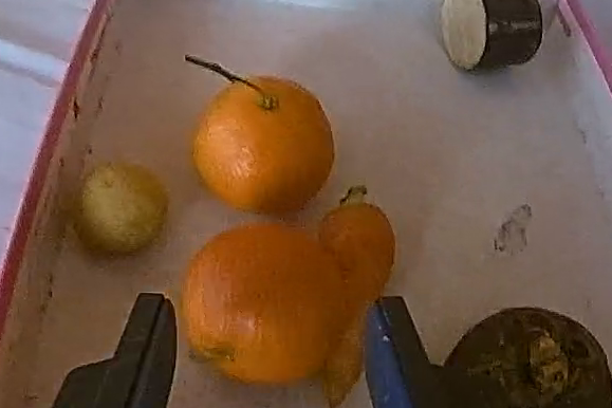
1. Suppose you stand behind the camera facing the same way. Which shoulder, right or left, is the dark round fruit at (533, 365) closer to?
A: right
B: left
A
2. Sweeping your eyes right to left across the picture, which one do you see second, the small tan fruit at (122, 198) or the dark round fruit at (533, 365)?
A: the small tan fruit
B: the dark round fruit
A
